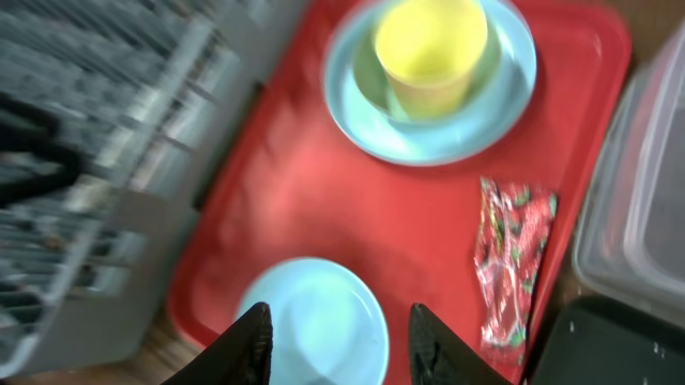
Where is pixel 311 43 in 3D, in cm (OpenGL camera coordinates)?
(-3.0, 16.2, -37.9)

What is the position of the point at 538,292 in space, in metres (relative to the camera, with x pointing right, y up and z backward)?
(0.146, -0.074, -0.252)

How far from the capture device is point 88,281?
272 millimetres

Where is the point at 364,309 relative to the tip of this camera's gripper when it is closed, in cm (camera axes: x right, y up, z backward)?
(2.1, -6.3, -19.1)

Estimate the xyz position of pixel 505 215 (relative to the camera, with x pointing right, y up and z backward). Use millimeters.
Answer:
(133, -20, -277)

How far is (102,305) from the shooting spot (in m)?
0.290

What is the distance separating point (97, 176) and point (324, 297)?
0.670 ft

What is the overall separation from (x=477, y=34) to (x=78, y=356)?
1.317 ft

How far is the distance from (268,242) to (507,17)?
0.978 feet

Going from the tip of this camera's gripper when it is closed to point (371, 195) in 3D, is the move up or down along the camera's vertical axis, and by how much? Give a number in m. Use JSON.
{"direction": "up", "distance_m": 0.031}

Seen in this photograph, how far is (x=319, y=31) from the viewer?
14.97 inches

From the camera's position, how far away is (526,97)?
11.24 inches

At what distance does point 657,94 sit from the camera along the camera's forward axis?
188mm

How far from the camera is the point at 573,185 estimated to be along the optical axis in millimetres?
269

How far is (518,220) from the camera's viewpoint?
27.3 cm

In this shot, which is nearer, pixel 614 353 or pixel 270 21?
pixel 614 353

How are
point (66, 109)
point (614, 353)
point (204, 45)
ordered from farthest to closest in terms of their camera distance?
point (66, 109) > point (204, 45) > point (614, 353)

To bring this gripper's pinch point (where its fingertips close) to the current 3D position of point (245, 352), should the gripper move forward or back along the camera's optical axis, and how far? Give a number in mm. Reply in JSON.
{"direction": "back", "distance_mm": 24}

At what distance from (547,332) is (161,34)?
1.539ft

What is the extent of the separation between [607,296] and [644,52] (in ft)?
0.682

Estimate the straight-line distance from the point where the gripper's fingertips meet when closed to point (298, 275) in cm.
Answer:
20.6

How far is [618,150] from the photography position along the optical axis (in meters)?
0.269

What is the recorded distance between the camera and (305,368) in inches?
11.33

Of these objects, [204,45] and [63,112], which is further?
[63,112]

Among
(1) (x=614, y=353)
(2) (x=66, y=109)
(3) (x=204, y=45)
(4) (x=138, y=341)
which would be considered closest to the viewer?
(1) (x=614, y=353)

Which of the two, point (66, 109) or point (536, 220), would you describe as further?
point (66, 109)

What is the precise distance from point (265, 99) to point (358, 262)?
0.192 meters
